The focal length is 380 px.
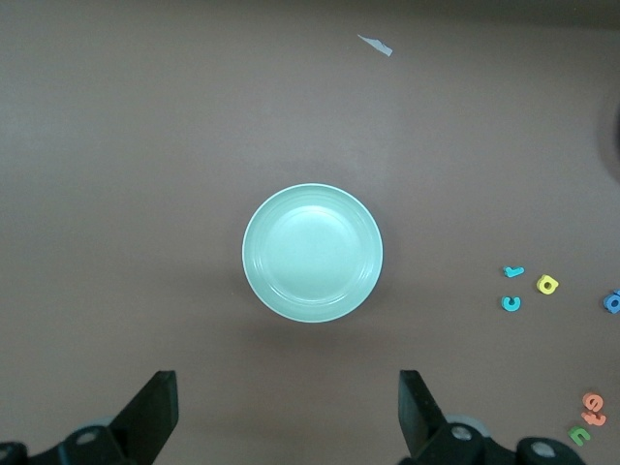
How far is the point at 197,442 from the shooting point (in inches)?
22.87

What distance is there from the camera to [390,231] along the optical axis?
0.550 m

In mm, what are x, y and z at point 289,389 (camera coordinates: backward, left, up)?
(-572, 36, -234)

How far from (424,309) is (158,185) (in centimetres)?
43.5

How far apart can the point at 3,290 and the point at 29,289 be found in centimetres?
4.0

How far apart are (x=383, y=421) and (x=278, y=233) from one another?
330 mm

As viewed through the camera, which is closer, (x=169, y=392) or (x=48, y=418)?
(x=169, y=392)

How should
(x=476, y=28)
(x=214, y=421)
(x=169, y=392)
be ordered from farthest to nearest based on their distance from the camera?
(x=214, y=421) → (x=476, y=28) → (x=169, y=392)

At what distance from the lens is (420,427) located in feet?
0.390

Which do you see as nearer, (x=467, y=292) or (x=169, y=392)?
(x=169, y=392)

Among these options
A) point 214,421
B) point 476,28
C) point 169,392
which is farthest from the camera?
point 214,421

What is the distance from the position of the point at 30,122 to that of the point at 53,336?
1.060 ft

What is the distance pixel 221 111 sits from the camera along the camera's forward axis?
21.29 inches

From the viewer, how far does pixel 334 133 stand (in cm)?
54.1

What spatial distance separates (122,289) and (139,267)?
0.042 meters

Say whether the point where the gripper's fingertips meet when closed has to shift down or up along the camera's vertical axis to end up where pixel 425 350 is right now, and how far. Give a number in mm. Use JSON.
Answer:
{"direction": "down", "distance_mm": 109}

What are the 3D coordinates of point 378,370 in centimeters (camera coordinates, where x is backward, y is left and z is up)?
(-56.7, -9.9, -20.3)

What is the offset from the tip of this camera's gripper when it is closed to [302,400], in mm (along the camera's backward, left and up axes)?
(-409, 5, -189)

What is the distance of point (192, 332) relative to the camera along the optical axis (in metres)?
0.568

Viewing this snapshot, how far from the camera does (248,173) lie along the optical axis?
0.547 meters

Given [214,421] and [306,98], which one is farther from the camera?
[214,421]

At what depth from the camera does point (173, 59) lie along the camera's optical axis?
21.11 inches

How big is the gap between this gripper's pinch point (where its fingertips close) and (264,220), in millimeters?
387

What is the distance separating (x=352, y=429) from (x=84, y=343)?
17.02 inches

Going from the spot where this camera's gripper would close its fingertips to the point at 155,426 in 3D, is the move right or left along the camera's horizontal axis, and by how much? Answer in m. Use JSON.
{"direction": "left", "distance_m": 0.045}

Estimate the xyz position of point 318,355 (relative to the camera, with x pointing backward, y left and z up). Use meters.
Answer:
(-0.567, -0.008, -0.179)

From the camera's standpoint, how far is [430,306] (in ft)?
1.830
